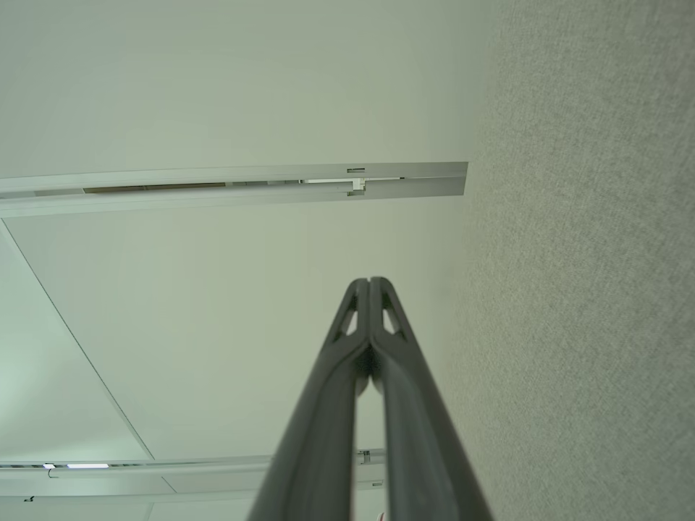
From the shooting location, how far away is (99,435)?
1200 millimetres

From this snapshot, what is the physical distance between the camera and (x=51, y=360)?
100.3 cm

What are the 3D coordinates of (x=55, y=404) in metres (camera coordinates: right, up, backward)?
(-0.907, -0.447, -1.105)

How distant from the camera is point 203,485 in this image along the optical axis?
4.444 feet

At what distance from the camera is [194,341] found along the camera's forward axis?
97.9 cm

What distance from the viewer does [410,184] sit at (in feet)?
2.429

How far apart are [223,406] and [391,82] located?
1.035m

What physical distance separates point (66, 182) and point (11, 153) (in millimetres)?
113

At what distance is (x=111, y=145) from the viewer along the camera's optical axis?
0.698 metres

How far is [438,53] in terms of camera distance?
1.984ft

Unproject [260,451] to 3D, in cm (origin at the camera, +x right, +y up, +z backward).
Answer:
(-30.5, -68.2, -127.5)

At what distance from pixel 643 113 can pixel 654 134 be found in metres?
0.012

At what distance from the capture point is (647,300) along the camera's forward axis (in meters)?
0.153

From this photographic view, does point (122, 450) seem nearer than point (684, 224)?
No

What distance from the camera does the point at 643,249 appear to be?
0.154m

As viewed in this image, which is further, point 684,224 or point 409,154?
point 409,154

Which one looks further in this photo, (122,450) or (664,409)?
(122,450)

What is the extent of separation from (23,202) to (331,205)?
0.655 meters

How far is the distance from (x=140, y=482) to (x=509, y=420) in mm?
1577

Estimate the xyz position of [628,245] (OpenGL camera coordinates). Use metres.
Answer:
(0.133, 0.007, -0.163)

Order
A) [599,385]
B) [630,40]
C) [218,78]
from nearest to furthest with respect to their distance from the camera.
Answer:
1. [630,40]
2. [599,385]
3. [218,78]

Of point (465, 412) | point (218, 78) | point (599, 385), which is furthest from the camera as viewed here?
point (218, 78)

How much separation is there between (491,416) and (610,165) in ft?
0.815
